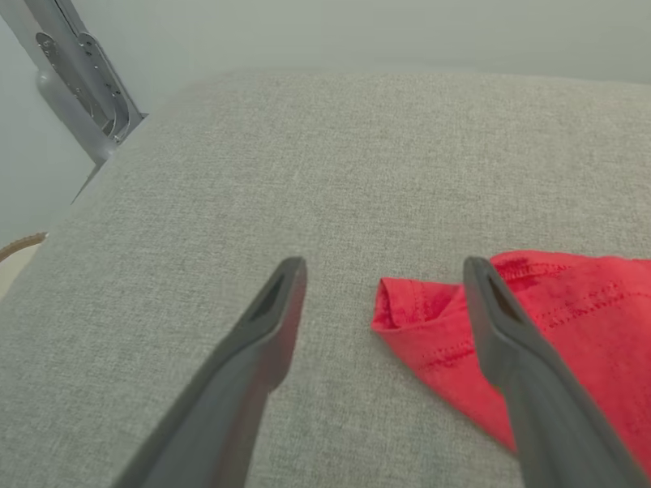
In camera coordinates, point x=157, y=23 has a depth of 25.7 in.
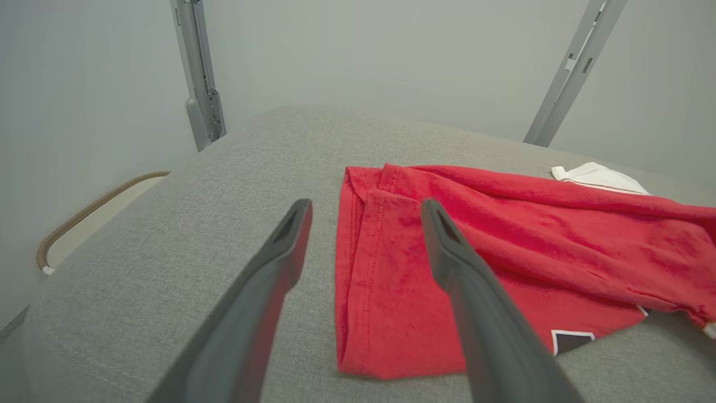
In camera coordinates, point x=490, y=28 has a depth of 25.4 in.
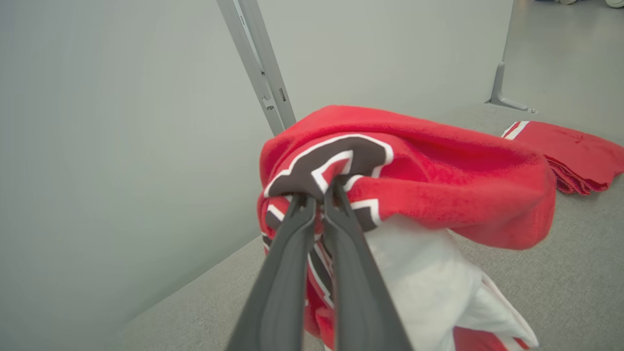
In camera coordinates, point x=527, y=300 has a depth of 10.2 in.
